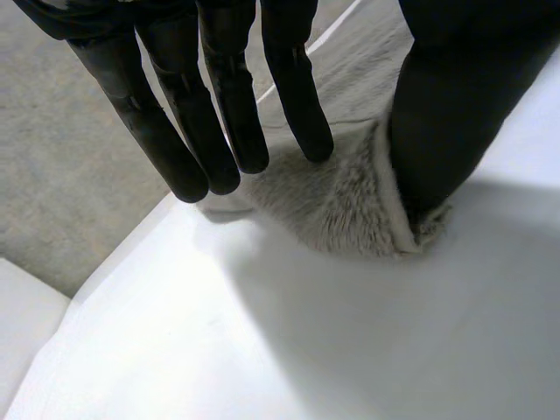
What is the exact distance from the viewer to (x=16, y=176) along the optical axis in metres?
0.48

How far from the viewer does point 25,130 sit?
0.47 m

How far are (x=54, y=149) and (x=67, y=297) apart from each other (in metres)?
0.24

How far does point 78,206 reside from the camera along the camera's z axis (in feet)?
1.72

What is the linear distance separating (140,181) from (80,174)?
8.5cm

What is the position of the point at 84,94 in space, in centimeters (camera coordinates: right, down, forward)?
(-27.6, -16.7, 47.8)

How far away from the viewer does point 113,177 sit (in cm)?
52.6

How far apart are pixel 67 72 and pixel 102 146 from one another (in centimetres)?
10.6

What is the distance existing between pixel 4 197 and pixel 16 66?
0.18 meters

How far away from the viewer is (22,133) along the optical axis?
1.541 feet

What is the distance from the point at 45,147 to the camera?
485 millimetres

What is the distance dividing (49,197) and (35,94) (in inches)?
5.68

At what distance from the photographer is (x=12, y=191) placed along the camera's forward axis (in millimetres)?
487

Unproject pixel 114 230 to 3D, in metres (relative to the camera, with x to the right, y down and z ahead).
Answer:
(-0.269, 0.028, 0.551)

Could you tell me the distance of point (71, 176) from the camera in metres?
0.51

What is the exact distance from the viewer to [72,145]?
49.5 centimetres

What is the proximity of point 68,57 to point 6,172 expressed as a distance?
0.18 metres

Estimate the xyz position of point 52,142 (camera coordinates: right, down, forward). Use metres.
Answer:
(-0.325, -0.101, 0.486)
